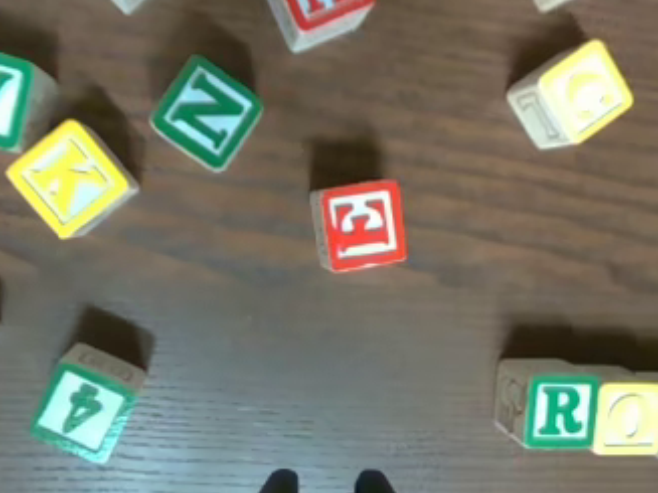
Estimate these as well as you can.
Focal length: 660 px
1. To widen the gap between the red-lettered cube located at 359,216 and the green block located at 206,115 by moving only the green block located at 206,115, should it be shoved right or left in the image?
Left
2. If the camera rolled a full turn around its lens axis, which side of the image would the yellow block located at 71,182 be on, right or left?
Left
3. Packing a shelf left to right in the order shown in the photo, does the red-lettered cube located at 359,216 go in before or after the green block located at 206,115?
After
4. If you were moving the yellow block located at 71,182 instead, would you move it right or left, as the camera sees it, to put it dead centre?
Right
